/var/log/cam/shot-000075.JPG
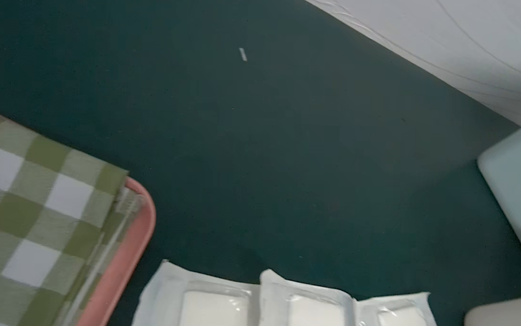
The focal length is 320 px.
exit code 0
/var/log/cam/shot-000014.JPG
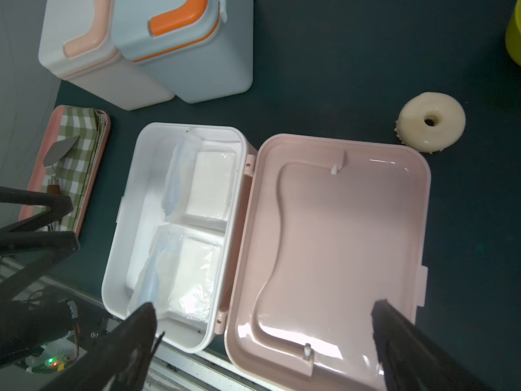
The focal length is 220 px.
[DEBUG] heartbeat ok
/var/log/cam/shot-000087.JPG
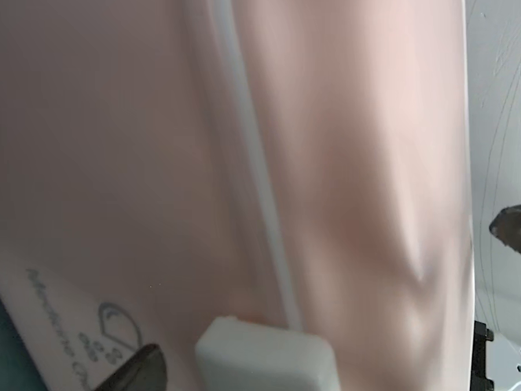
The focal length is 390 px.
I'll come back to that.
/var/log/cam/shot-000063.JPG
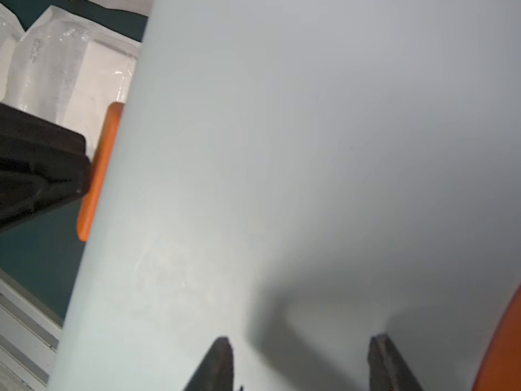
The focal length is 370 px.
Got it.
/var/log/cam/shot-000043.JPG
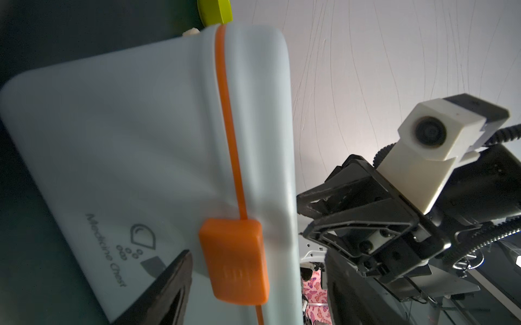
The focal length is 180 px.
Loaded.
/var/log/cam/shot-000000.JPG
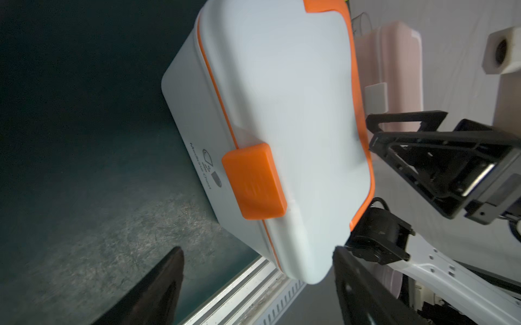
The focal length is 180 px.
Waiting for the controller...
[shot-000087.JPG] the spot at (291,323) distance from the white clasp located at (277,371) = 1 centimeter
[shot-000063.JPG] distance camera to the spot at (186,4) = 11 centimeters
